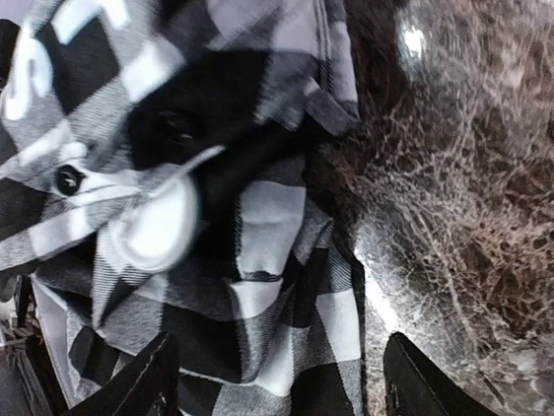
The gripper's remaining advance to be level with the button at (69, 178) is 0.039 m.
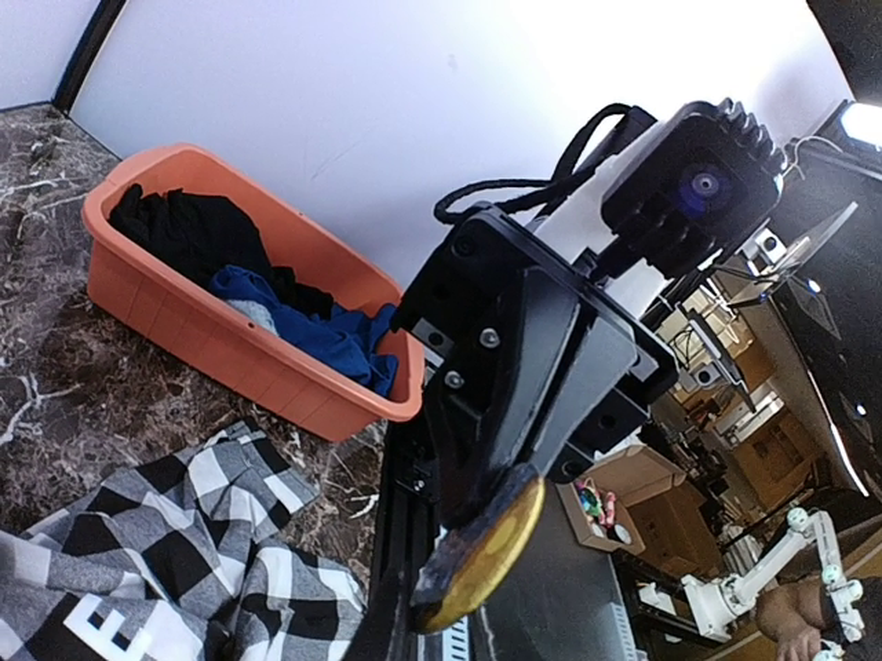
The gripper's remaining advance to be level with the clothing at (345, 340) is 0.392 m.
